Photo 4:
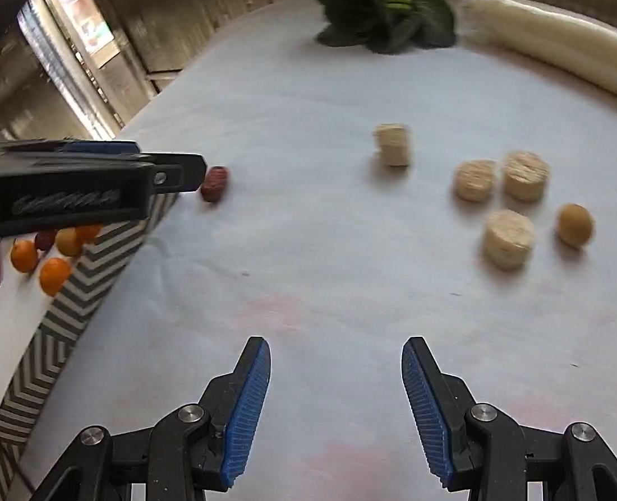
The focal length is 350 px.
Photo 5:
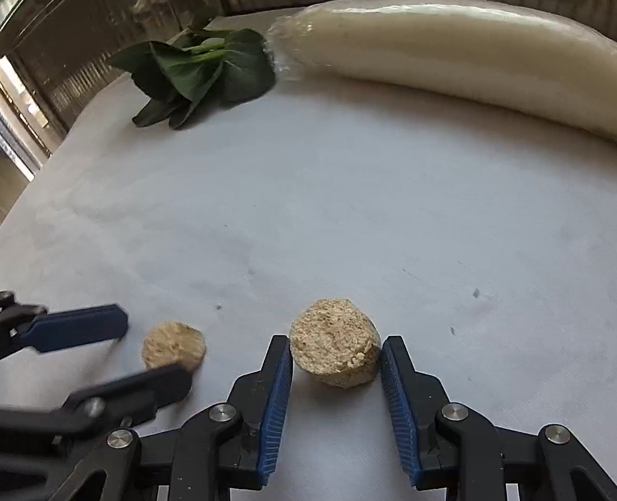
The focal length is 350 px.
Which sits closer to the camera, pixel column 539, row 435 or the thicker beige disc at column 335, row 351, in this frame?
Pixel column 539, row 435.
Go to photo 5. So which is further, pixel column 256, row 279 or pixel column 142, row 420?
Pixel column 256, row 279.
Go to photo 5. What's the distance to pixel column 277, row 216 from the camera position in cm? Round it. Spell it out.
Eighteen centimetres.
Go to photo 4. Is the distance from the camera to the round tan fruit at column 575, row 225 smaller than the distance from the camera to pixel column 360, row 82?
Yes.
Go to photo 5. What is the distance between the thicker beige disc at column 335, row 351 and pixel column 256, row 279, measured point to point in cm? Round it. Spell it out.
Six centimetres.
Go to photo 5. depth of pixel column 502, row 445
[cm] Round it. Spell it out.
Six centimetres.
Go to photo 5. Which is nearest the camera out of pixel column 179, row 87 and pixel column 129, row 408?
Pixel column 129, row 408.
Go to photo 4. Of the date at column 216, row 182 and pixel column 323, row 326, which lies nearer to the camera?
Pixel column 323, row 326.
